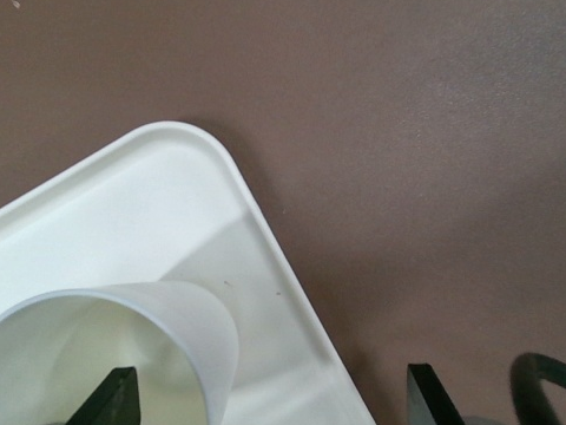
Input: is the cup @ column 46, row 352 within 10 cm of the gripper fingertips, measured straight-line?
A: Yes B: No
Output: A: Yes
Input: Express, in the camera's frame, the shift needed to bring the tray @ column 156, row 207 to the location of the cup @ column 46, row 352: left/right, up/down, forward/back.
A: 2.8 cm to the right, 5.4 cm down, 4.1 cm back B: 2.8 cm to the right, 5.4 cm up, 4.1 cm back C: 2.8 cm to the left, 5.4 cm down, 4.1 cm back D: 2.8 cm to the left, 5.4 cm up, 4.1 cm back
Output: C: 2.8 cm to the left, 5.4 cm down, 4.1 cm back
